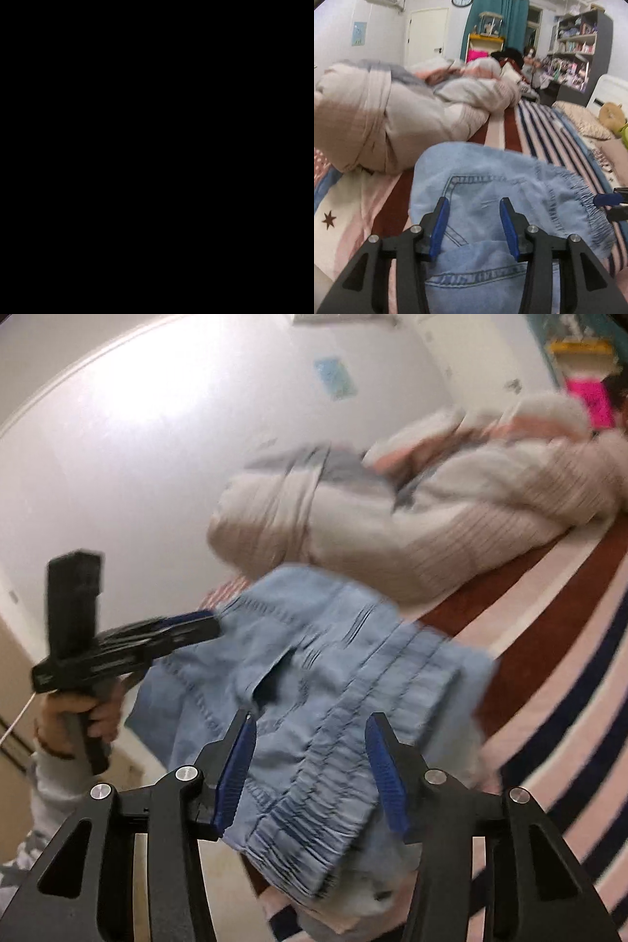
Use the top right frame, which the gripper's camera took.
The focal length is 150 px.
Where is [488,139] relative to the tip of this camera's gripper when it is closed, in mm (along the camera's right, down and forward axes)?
(64, -106, 447)

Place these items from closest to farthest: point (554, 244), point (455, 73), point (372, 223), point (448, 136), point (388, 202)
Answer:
1. point (554, 244)
2. point (372, 223)
3. point (388, 202)
4. point (448, 136)
5. point (455, 73)

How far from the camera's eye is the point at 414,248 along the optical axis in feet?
0.202

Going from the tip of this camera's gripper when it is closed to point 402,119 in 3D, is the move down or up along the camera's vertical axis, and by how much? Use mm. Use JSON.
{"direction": "up", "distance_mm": 126}

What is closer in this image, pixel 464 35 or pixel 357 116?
pixel 357 116

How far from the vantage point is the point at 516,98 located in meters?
0.819

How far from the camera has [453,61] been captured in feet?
1.942

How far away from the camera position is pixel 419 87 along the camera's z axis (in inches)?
13.43

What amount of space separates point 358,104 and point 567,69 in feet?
7.957

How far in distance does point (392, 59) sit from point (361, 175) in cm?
286.5

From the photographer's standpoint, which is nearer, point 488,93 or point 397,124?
point 397,124

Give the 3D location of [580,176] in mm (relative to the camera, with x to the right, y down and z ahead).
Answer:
(443, 75, 476)

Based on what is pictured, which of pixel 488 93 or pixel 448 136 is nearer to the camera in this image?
pixel 448 136

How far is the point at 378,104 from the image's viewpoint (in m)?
0.258

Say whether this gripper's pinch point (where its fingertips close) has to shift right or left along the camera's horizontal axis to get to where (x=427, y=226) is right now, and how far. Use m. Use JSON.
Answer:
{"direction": "left", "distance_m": 0.029}

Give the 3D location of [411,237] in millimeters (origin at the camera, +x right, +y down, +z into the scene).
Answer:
(-33, 43, 67)

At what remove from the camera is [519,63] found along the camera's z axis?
1.720 meters

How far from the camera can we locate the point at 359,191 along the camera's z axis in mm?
295

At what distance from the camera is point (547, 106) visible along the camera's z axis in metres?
1.209

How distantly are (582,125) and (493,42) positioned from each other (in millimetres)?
2233

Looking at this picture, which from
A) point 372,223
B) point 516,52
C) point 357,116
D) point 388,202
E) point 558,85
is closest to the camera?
point 357,116

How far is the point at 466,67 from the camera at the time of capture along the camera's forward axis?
0.640 m

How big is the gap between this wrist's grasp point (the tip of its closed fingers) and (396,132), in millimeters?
261

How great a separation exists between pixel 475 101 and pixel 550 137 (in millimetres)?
450

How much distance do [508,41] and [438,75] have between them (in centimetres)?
246.6

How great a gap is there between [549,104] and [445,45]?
2.249 m

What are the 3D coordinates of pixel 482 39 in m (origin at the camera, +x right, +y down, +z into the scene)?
(0.177, -2.052, 1.966)
